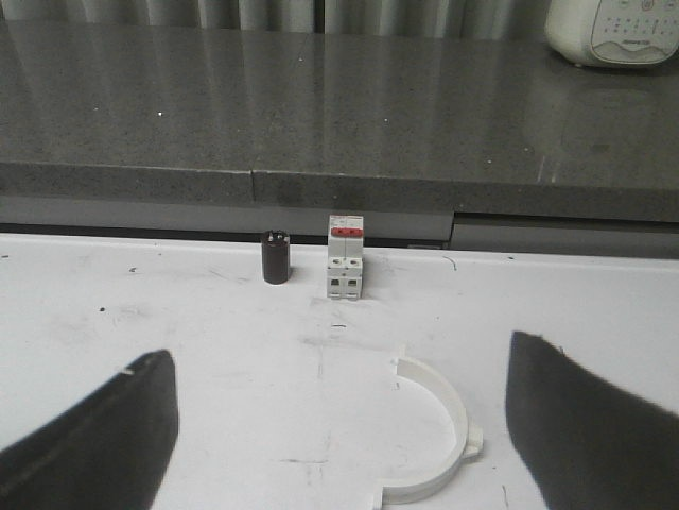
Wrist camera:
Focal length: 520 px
1. Guess how far point <48, 18> is from the lens. Answer in meters. Return JSON.
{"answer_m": 1.12}
2. I want to know how far point <132, 148> is from point <48, 18>. Answer in meters. Return JSON.
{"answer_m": 0.75}
3. Which one's further back, point <193, 490> or point <79, 474>? Return JSON.
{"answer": "point <193, 490>"}
4. Please report the distance between the lens and point <99, 391>. Answer in meters. Return JSON.
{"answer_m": 0.09}
5. So how far away from us is point <365, 267> in this picture? Answer in meters. Return JSON.
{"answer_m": 0.58}
6. For this image, determine the depth of point <591, 452>. Answer in meters. Return JSON.
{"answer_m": 0.08}
